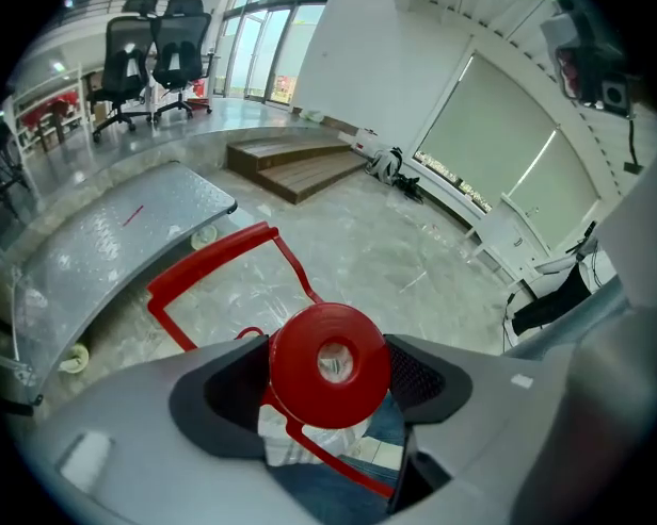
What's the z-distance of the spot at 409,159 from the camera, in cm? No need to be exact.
206 centimetres from the camera.
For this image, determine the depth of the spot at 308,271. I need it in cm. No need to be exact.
Maybe 72 centimetres.
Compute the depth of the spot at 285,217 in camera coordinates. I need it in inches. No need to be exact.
The depth is 35 inches.
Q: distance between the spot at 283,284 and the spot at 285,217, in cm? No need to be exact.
They're about 42 centimetres apart.
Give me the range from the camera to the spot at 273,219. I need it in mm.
845 millimetres.
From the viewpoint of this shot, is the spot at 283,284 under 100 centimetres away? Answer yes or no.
Yes
